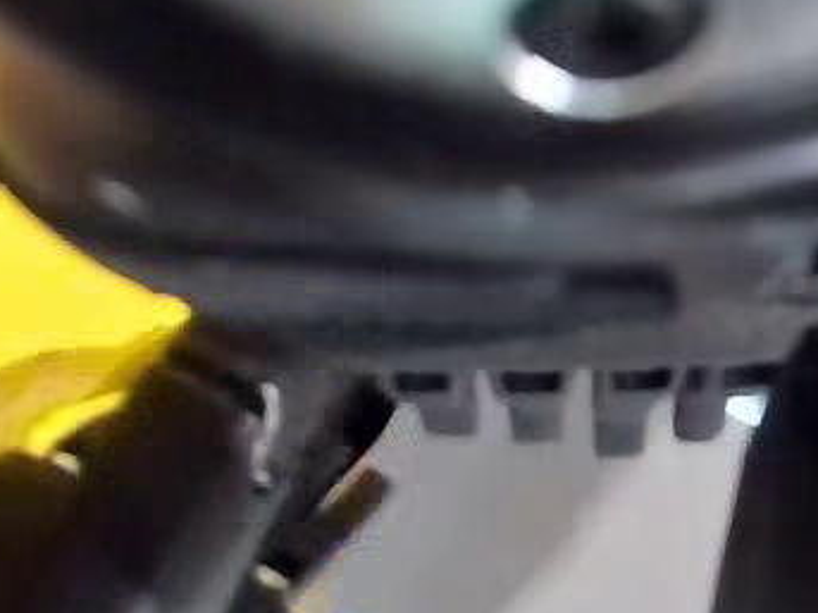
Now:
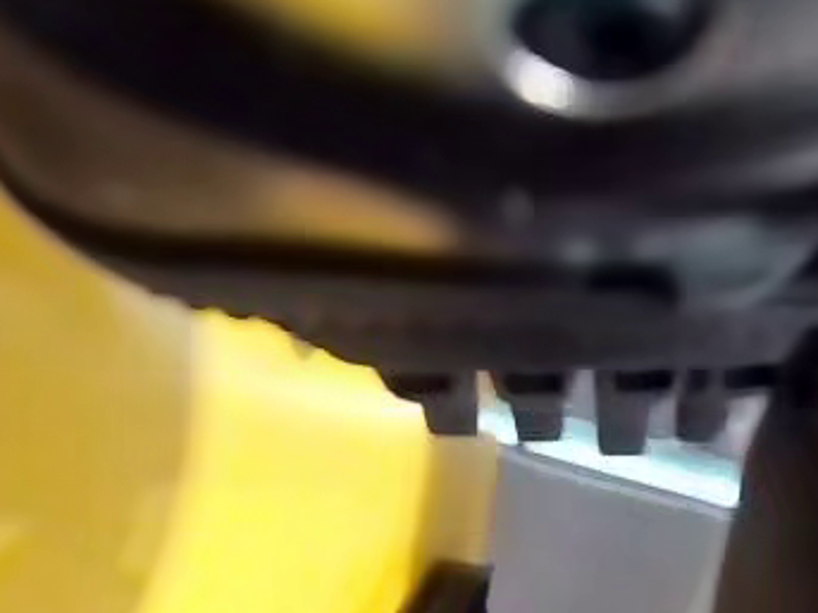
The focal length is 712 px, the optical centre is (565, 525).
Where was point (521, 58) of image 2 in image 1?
moved
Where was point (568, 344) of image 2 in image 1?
on the gripper
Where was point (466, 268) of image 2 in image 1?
on the gripper
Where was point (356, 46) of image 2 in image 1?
moved
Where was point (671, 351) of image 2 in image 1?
on the gripper
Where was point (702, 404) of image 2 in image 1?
on the gripper
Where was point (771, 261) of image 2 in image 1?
on the gripper
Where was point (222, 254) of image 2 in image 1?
on the gripper
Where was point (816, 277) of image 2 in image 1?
on the gripper
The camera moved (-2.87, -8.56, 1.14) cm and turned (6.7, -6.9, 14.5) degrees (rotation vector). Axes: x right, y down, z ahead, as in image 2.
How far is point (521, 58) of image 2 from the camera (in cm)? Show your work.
In image 1: it moved, so can't triangulate
Depth by eye ≈ 4.7 cm
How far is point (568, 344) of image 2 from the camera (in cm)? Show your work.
In image 1: it moves with the camera, so can't triangulate
Depth by eye ≈ 6.8 cm
